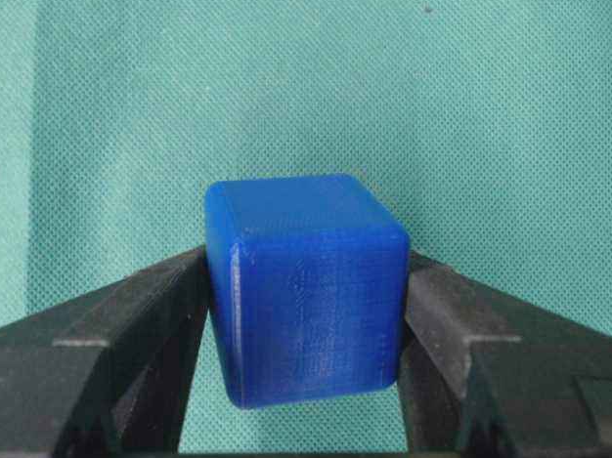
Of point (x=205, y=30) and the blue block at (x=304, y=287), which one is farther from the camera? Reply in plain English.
In this photo, of the blue block at (x=304, y=287) and point (x=205, y=30), the more distant one is point (x=205, y=30).

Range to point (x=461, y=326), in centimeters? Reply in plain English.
Point (x=461, y=326) lies at roughly 9.5cm from the camera.

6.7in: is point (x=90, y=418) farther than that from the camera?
No.

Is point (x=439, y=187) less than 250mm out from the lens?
Yes.

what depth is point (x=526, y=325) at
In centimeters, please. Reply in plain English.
From where the picture was taken, point (x=526, y=325) is about 9.4cm away.

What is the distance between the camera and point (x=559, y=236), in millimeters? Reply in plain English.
The camera is separated from point (x=559, y=236) by 200mm.

